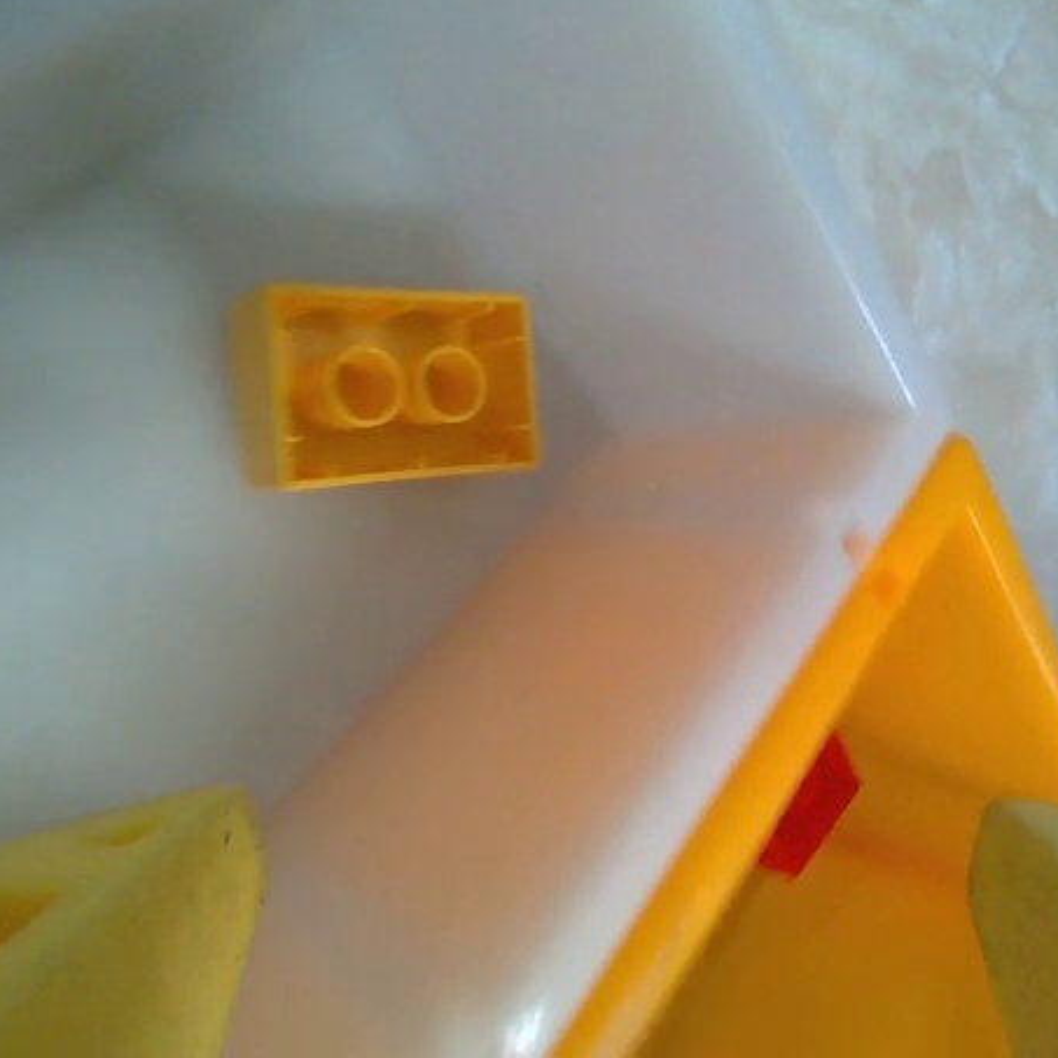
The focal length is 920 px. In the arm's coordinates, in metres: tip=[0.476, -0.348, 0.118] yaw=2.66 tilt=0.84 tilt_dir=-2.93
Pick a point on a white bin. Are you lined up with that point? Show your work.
White bin: at (652, 708)
Going straight down, the gripper lands at: (285, 712)
Error right in the picture ≈ 0.027 m
Error up in the picture ≈ 0.007 m
Picture right, in the arm's axes = (cos(yaw), sin(yaw)) = (cos(2.66), sin(2.66)) = (-0.886, 0.463)
Picture up, in the arm's axes = (-sin(yaw), cos(yaw)) = (-0.463, -0.886)
Move = error right × picture right + error up × picture up = 0.027 × (-0.886, 0.463) + 0.007 × (-0.463, -0.886) = (-0.027, 0.006) m
Target = tip + move = (0.476, -0.348) + (-0.027, 0.006) = (0.449, -0.342) m
Distance to move = √((-0.027)² + 0.006²) = 0.028 m
Lined up (within 0.02 m)? 0.028 ≥ 0.02, so no
